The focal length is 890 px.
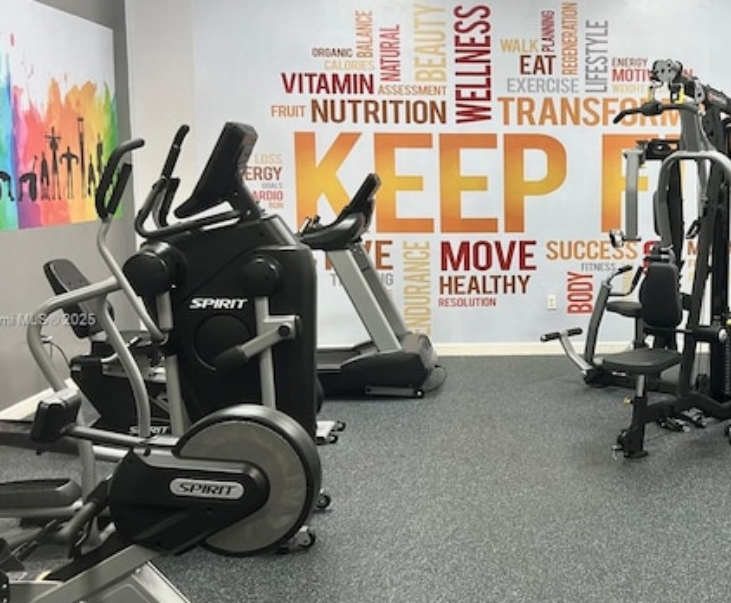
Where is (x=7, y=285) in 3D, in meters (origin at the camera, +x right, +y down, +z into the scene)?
(-2.08, -0.09, 5.37)

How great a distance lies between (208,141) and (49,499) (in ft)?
15.2

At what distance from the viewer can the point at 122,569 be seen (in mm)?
2157

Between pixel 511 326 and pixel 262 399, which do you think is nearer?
pixel 262 399

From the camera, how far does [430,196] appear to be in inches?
274

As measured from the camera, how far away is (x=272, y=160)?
22.9ft

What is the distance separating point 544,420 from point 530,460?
0.78 metres

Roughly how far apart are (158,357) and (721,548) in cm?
270

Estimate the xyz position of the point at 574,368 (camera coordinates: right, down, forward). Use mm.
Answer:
(1536, 490, 6453)

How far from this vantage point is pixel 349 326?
707 centimetres

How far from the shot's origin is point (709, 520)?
3.48 metres

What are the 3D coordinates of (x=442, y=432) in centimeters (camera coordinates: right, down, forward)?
(43, 73, 495)

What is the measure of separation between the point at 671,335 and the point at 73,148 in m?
4.08

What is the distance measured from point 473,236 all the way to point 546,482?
326 centimetres

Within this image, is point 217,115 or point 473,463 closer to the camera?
point 473,463

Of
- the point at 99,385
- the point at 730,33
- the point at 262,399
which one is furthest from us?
the point at 730,33

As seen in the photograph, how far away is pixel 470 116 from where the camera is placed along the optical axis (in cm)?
689

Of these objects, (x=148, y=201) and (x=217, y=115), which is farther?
(x=217, y=115)

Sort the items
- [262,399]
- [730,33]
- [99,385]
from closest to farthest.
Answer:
[262,399] < [99,385] < [730,33]

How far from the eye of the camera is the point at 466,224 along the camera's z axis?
6986mm

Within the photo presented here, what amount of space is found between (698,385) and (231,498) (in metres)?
3.89

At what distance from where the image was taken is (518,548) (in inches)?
130

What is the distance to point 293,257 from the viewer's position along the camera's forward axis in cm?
354
